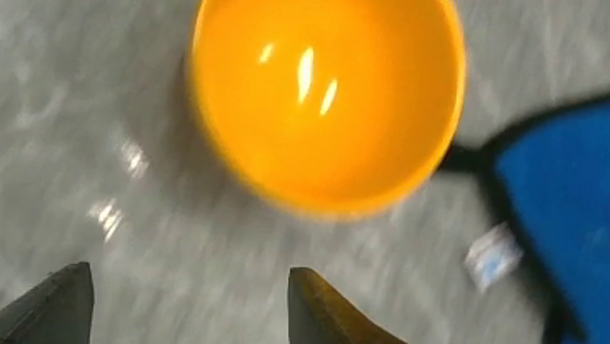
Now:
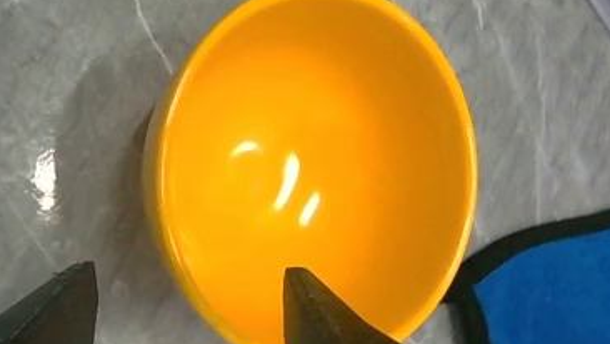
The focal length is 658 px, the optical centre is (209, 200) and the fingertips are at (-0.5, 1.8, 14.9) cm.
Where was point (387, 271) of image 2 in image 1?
[397, 139]
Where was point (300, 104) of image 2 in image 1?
[308, 16]
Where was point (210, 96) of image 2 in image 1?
[228, 20]
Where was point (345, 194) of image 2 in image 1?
[356, 85]
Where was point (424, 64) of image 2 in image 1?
out of view
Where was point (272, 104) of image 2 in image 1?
[284, 19]
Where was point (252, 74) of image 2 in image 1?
out of view
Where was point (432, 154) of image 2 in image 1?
[424, 38]
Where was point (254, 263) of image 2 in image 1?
[287, 147]
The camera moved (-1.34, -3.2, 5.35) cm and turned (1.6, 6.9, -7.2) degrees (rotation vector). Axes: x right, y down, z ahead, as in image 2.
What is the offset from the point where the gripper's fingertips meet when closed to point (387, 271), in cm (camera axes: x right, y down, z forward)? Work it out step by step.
Same point in image 1: (397, 139)
Lens distortion: small
Corrected for the turn = (397, 139) rotated by (-1.6, -6.9, 7.2) degrees = (318, 177)
Parallax in y = 177 - 271 = -94 px
Pixels from centre = 177 - 200 = -23 px
Depth = (focal length * move down - pixels from centre * move ahead) / parallax = (658 * (-3.2) - (-23) * 5.35) / (-94) = (-2105.6 - (-123.05)) / (-94) = -1982.55 / (-94) = 21.1 cm
Right of the camera = (x - centre x) * depth / focal length = (387 - 209) * 21.1 / 658 = 5.7 cm
Down from the camera = (y - centre y) * depth / focal length = (271 - 200) * 21.1 / 658 = 2.3 cm
From the fingertips = (right, down, depth) - fingertips = (5.7, 2.3, 21.1) - (-0.5, 1.8, 14.9) = (6.2, 0.5, 6.2) cm
Between the fingers? no
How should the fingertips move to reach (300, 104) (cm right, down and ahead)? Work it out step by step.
Same point in image 1: (308, 16)
Lens distortion: small
Corrected for the turn = (308, 16) rotated by (-1.6, -6.9, 7.2) degrees = (248, 46)
Parallax in y = 46 - 104 = -58 px
Pixels from centre = 46 - 200 = -154 px
Depth = (focal length * move down - pixels from centre * move ahead) / parallax = (658 * (-3.2) - (-154) * 5.35) / (-58) = (-2105.6 - (-823.9)) / (-58) = -1281.7 / (-58) = 22.1 cm
Right of the camera = (x - centre x) * depth / focal length = (300 - 209) * 22.1 / 658 = 3.1 cm
Down from the camera = (y - centre y) * depth / focal length = (104 - 200) * 22.1 / 658 = -3.2 cm
From the fingertips = (right, down, depth) - fingertips = (3.1, -3.2, 22.1) - (-0.5, 1.8, 14.9) = (3.6, -5.0, 7.2) cm
Between the fingers? no
